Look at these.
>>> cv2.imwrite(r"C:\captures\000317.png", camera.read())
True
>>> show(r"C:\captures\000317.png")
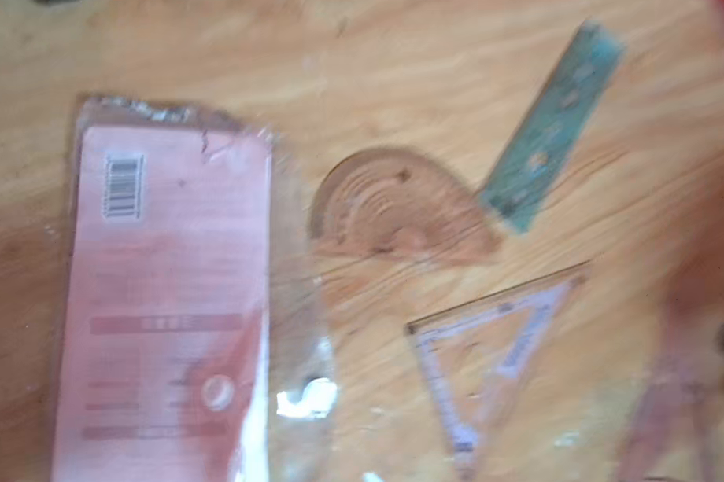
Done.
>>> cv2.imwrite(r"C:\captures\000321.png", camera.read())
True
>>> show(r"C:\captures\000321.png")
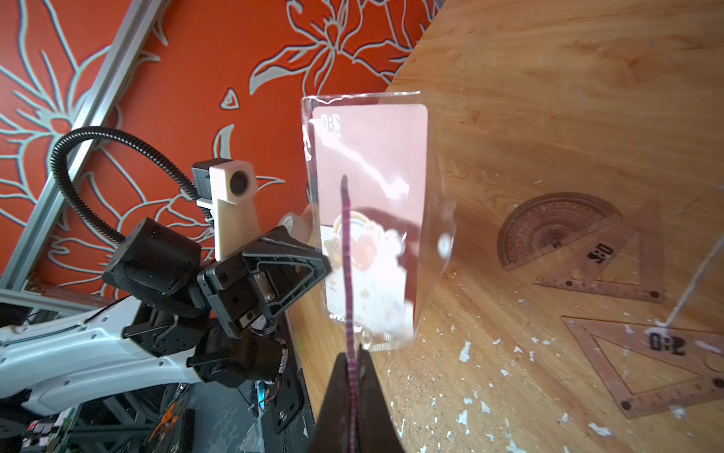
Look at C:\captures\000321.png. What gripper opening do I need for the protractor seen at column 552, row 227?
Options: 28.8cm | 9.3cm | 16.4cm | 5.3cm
5.3cm
